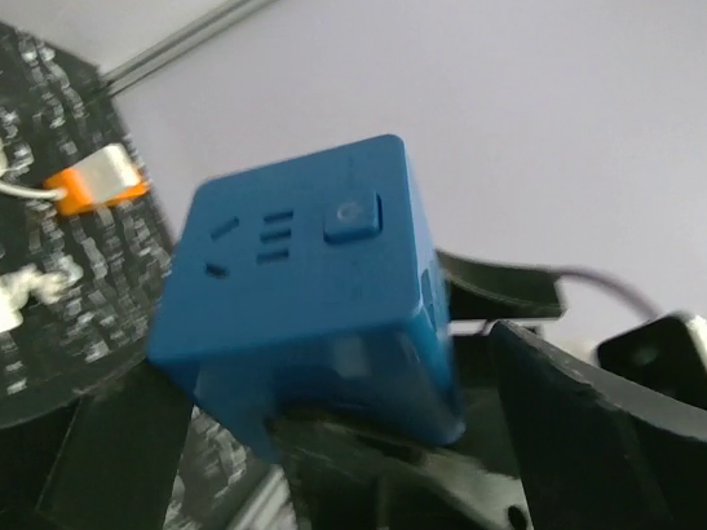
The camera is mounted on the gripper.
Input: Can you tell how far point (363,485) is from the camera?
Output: About 12.6 centimeters.
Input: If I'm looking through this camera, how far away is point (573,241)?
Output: The depth is 78.9 centimeters.
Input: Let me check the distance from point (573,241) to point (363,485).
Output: Around 75.2 centimeters.
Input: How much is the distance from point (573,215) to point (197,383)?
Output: That's roughly 78.4 centimeters.
